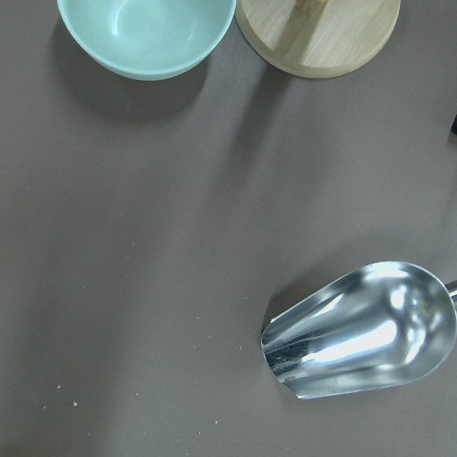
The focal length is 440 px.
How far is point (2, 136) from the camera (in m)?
0.368
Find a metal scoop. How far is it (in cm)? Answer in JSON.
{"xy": [378, 328], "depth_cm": 35.7}
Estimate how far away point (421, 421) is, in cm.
37.7
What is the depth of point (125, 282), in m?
0.368
